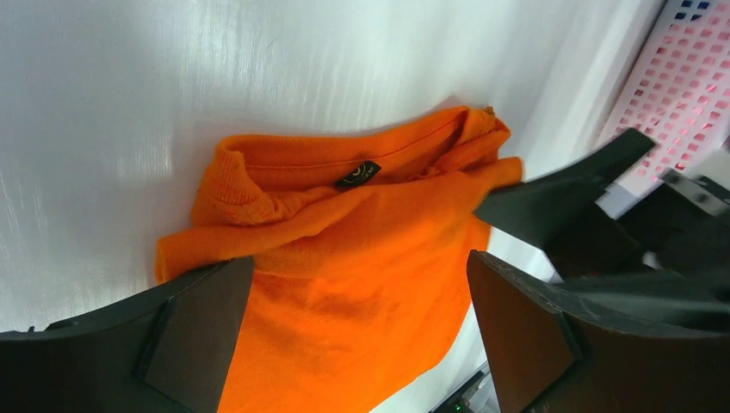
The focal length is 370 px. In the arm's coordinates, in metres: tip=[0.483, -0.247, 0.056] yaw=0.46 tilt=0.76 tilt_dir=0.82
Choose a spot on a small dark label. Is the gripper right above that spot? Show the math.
Small dark label: pixel (357, 175)
Spot straight below the gripper: (339, 239)
Gap right in the image ≈ 0.023 m
Gap up in the image ≈ 0.015 m
Image right, in the arm's axes = (cos(yaw), sin(yaw)) = (cos(0.46), sin(0.46)) = (0.896, 0.444)
Image up, in the arm's axes = (-sin(yaw), cos(yaw)) = (-0.444, 0.896)
Move = gap right * image right + gap up * image up = 0.023 * (0.896, 0.444) + 0.015 * (-0.444, 0.896) = (0.014, 0.024) m
Goal = tip + move = (0.483, -0.247) + (0.014, 0.024) = (0.497, -0.223) m
Length of the move = sqrt(0.014^2 + 0.024^2) = 0.028 m
Lined up (within 0.02 m)? 0.028 >= 0.02, so no
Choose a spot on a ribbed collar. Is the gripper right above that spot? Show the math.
Ribbed collar: pixel (232, 176)
Spot straight below the gripper: (339, 239)
Gap right in the image ≈ -0.035 m
Gap up in the image ≈ 0.041 m
Image right, in the arm's axes = (cos(yaw), sin(yaw)) = (cos(0.46), sin(0.46)) = (0.896, 0.444)
Image up, in the arm's axes = (-sin(yaw), cos(yaw)) = (-0.444, 0.896)
Move = gap right * image right + gap up * image up = -0.035 * (0.896, 0.444) + 0.041 * (-0.444, 0.896) = (-0.050, 0.021) m
Goal = tip + move = (0.483, -0.247) + (-0.050, 0.021) = (0.433, -0.226) m
Length of the move = sqrt((-0.050)^2 + 0.021^2) = 0.054 m
Lined up (within 0.02 m)? 0.054 >= 0.02, so no
